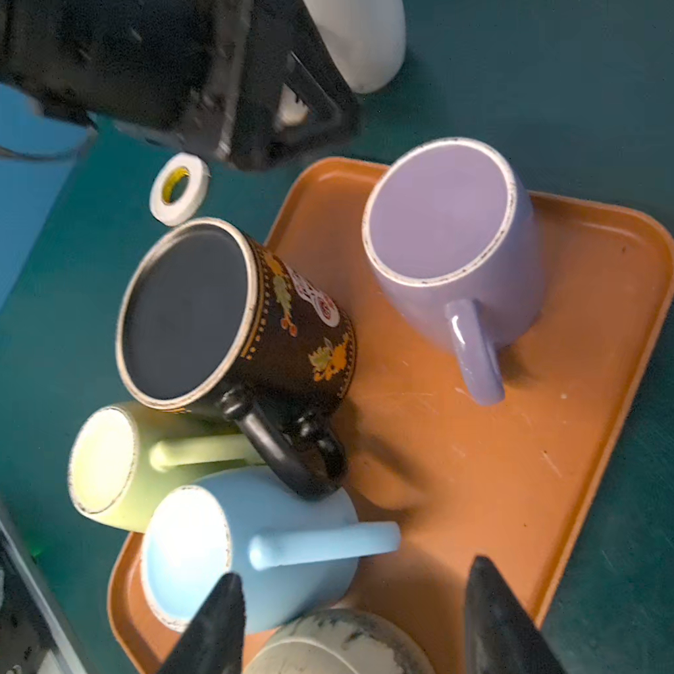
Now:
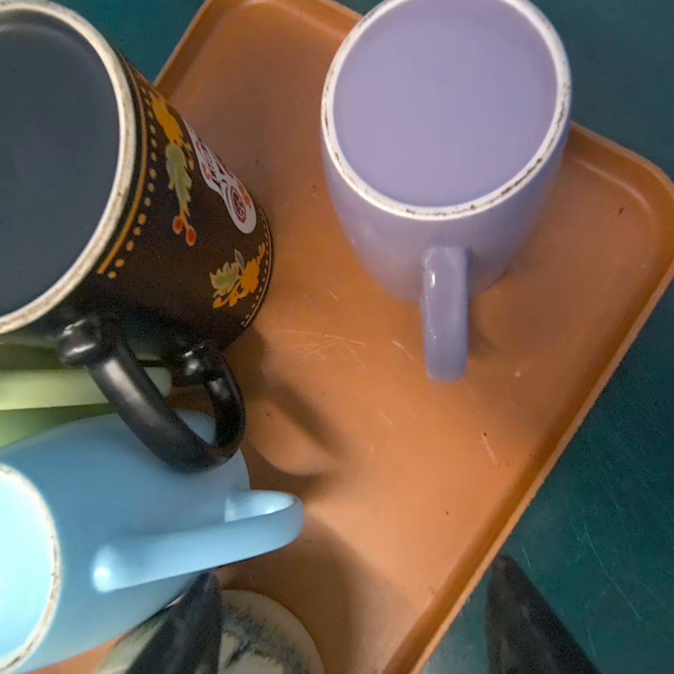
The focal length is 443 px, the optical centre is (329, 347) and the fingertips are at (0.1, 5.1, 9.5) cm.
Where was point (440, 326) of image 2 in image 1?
[471, 362]
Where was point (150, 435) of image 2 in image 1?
[279, 466]
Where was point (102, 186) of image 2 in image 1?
[240, 307]
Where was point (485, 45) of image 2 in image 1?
[457, 173]
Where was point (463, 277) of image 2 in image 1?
[476, 321]
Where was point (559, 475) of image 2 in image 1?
[619, 479]
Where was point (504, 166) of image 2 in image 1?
[482, 241]
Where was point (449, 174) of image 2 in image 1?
[448, 254]
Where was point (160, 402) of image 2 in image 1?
[283, 442]
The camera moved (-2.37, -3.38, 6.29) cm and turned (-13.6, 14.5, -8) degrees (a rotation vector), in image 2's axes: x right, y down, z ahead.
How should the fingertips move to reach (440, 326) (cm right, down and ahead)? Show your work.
Match in image 1: (471, 362)
Lens distortion: small
Without the rotation = (471, 362) rotated by (13.6, -14.5, 8) degrees = (359, 269)
Disparity in x = 359 - 440 = -81 px
Pixels from centre = 359 - 329 = 30 px
Depth = (focal length × move right - pixels from centre × move ahead) / disparity = (443 × (-2.37) - 30 × 6.29) / (-81) = (-1049.91 - 188.7) / (-81) = -1238.61 / (-81) = 15.3 cm
Right of the camera = (x - centre x) × depth / focal length = (440 - 329) × 15.3 / 443 = 3.8 cm
Down from the camera = (y - centre y) × depth / focal length = (326 - 347) × 15.3 / 443 = -0.7 cm
Offset = (right, down, depth) - fingertips = (3.8, -0.7, 15.3) - (0.1, 5.1, 9.5) = (3.7, -5.8, 5.8) cm
Would closing now pinch that exact spot? no
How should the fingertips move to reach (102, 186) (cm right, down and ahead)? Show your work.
Match in image 1: (240, 307)
Lens distortion: small, but non-square pixels can throw off triangulation
Estimated depth ≈ 13.1 cm
Right of the camera ≈ -6.7 cm
Down from the camera ≈ -4.4 cm
Offset = (right, down, depth) - fingertips = (-6.7, -4.4, 13.1) - (0.1, 5.1, 9.5) = (-6.8, -9.5, 3.6) cm
Would closing now pinch that exact spot? no
